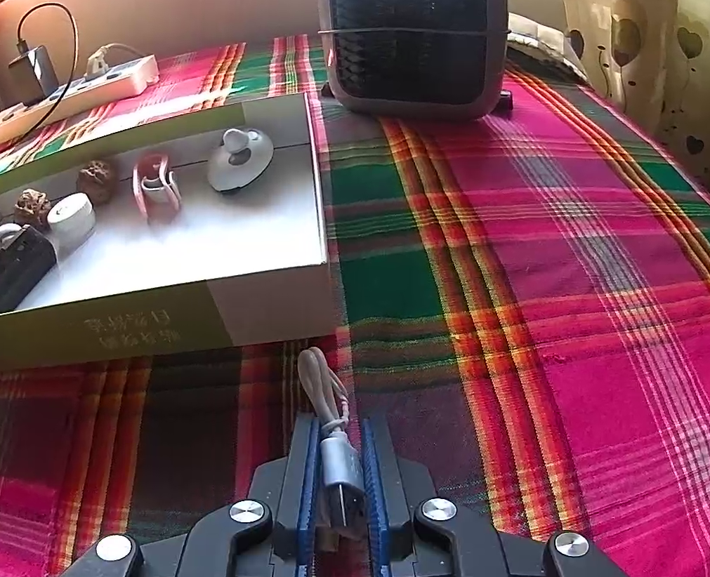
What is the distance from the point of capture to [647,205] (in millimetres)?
206

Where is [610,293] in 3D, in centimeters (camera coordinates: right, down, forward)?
(10.9, 0.1, 16.2)

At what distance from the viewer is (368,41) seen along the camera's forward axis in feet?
0.767

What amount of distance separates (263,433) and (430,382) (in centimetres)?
5.7

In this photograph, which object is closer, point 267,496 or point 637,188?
point 267,496

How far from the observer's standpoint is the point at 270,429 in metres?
0.130

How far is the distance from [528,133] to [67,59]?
2.121ft

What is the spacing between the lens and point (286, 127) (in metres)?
0.238

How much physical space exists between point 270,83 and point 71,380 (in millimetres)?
300

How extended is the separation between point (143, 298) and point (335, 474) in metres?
0.080

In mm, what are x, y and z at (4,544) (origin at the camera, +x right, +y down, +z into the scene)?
(-125, 89, 95)

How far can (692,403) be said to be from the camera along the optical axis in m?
0.123

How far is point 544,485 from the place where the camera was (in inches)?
4.39

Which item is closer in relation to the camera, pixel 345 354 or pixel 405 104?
pixel 345 354

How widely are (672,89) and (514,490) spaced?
2.306 ft

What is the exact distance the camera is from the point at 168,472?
0.394 feet

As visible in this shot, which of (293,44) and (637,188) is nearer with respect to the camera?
(637,188)

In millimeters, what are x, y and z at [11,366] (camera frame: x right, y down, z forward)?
(-149, 31, 142)

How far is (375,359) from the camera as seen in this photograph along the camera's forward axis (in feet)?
0.480

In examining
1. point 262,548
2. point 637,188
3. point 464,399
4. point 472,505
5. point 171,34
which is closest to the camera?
point 262,548

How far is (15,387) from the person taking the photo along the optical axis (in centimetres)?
14.2

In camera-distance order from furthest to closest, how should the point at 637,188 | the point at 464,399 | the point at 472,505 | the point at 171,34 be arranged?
the point at 171,34 → the point at 637,188 → the point at 464,399 → the point at 472,505

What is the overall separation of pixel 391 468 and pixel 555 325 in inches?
3.76
